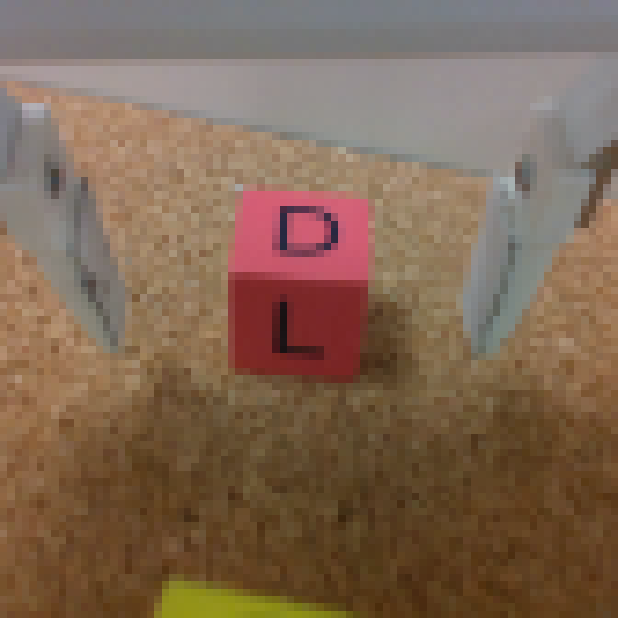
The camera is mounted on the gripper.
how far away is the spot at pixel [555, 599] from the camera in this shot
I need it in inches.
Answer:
6.7
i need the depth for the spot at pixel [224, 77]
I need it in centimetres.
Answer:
29.2
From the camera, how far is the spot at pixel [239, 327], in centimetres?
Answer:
19.8
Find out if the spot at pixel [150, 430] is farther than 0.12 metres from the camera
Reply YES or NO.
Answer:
YES
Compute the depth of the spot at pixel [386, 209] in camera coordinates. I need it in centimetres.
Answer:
26.5
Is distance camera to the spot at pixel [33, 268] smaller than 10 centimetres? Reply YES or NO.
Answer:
NO
